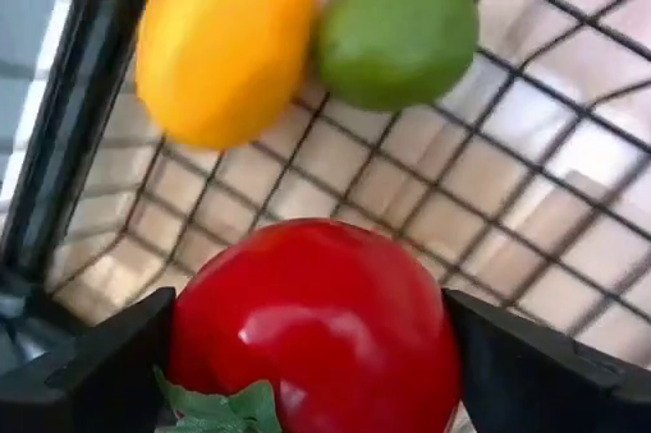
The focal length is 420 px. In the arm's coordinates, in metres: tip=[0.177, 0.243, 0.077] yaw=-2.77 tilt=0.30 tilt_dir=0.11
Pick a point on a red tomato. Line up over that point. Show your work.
Red tomato: pixel (310, 312)
Going straight down, the gripper lands at: (310, 306)
Offset right in the picture ≈ 0.006 m
Offset up in the picture ≈ 0.013 m
Picture right, in the arm's axes = (cos(yaw), sin(yaw)) = (cos(-2.77), sin(-2.77)) = (-0.932, -0.363)
Picture up, in the arm's axes = (-sin(yaw), cos(yaw)) = (0.363, -0.932)
Move = offset right × picture right + offset up × picture up = 0.006 × (-0.932, -0.363) + 0.013 × (0.363, -0.932) = (-0.001, -0.014) m
Goal = tip + move = (0.177, 0.243) + (-0.001, -0.014) = (0.176, 0.229) m
Distance to move = √((-0.001)² + (-0.014)²) = 0.014 m
Lined up before moving (within 0.02 m)? 0.014 < 0.02, so yes
